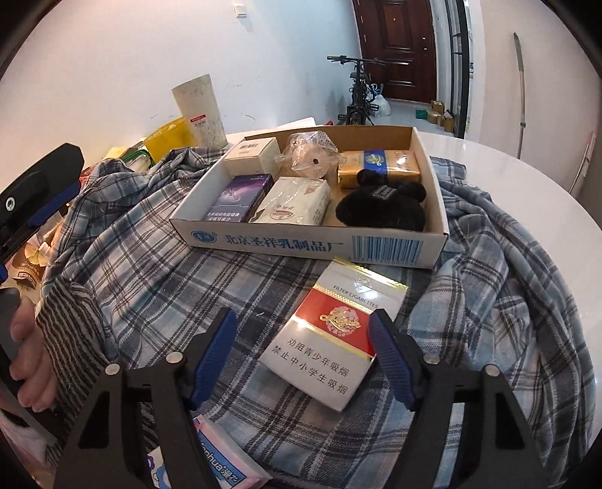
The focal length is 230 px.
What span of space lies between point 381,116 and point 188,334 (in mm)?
3093

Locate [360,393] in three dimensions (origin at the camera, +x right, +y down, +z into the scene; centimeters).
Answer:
(3.3, 7.8, 10.7)

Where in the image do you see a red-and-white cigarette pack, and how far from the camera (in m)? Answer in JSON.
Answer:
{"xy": [333, 335], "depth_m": 0.124}

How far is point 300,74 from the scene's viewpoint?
4.635 ft

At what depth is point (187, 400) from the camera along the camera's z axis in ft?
0.181

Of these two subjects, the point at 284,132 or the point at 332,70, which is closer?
the point at 284,132

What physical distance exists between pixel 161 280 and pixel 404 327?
219 mm

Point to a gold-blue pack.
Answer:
[378, 167]

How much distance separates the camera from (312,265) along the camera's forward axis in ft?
0.619

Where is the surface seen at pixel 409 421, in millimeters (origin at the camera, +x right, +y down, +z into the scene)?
(63, 97, 95)

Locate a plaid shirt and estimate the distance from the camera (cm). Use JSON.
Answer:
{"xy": [143, 256], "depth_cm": 24.3}

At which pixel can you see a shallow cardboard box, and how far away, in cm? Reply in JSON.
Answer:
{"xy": [316, 246], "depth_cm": 17.2}

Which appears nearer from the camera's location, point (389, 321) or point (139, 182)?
point (389, 321)

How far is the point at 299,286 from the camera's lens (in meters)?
0.178

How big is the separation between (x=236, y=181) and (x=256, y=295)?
14.5cm

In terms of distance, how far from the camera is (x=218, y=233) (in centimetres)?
19.4

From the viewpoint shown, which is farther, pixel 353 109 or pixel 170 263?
pixel 353 109

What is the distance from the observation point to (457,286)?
124mm

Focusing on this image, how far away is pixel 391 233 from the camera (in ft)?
0.460

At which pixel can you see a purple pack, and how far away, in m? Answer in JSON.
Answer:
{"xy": [241, 199], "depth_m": 0.228}

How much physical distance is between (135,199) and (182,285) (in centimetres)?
23.2

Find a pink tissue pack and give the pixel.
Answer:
(222,463)

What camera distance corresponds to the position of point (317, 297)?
0.142 meters
